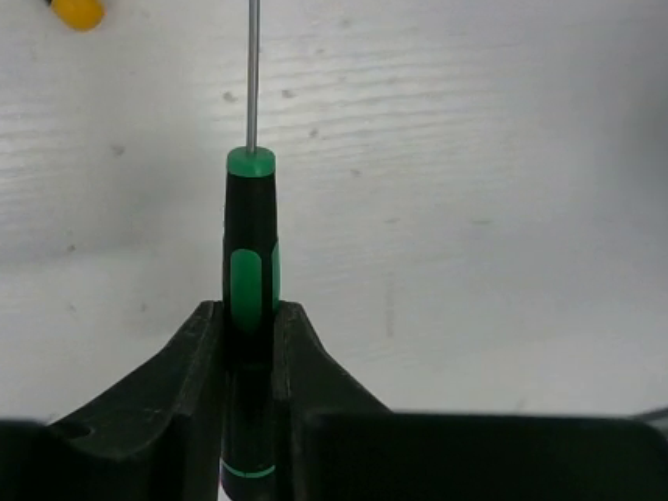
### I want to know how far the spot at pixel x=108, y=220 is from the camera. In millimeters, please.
Approx. 197 mm

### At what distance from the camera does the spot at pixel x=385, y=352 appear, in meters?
Approx. 0.258 m

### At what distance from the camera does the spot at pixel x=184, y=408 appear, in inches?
Approx. 3.2 in

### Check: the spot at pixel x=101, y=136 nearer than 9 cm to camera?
No

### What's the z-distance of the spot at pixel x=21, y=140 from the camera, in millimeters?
Approx. 178 mm

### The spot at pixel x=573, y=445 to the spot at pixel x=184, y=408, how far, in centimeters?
Approx. 5.8 cm

